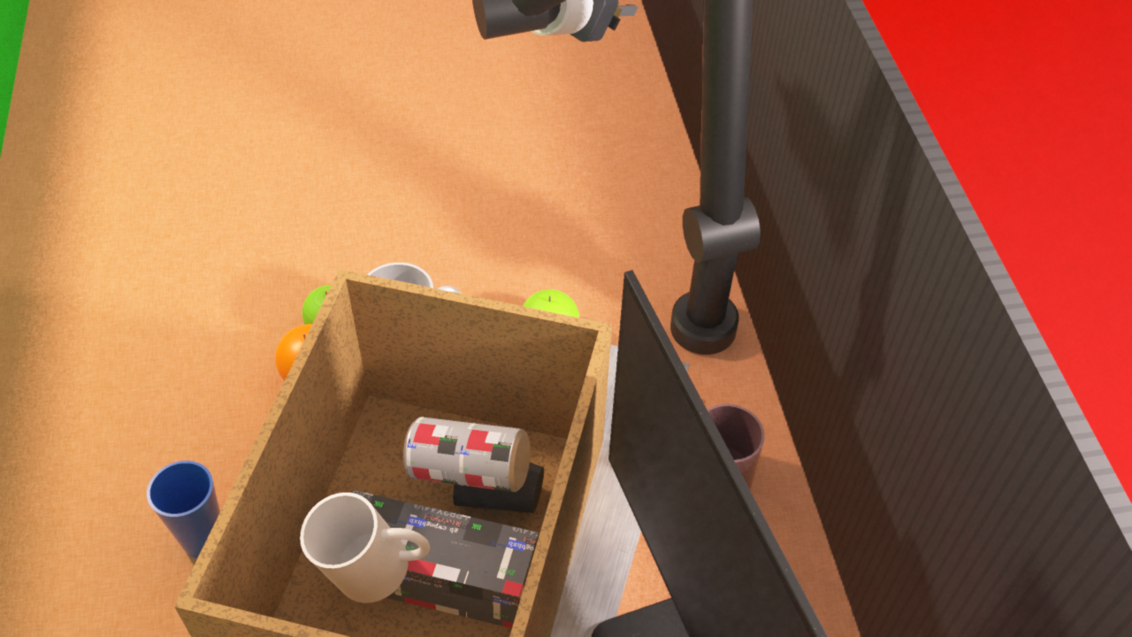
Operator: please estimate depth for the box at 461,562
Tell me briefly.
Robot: Looks like 1.20 m.
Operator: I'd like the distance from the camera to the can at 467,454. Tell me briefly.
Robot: I'd estimate 1.21 m.
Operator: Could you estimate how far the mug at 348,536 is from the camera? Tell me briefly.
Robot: Maybe 1.19 m.
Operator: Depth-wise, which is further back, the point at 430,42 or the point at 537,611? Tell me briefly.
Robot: The point at 430,42.
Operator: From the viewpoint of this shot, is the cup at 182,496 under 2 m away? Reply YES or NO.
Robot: YES.
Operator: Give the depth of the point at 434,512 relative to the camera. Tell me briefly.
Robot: 1.24 m, roughly.
